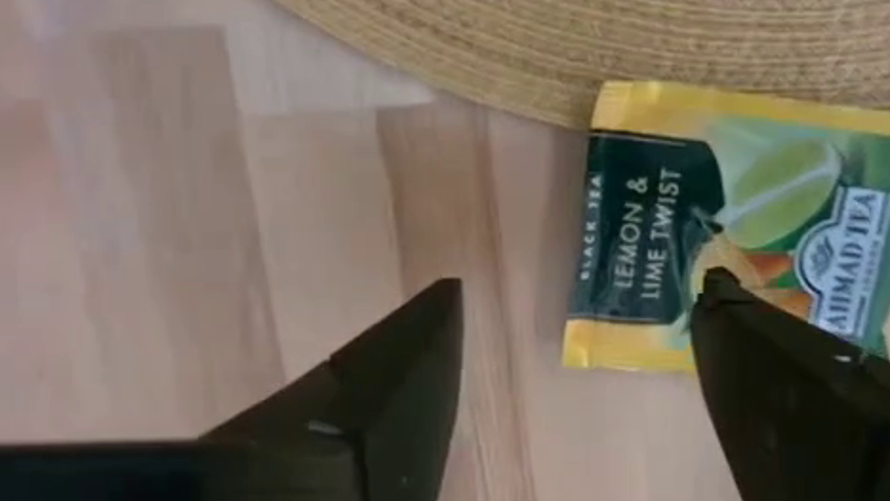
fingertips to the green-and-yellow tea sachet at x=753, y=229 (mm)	45
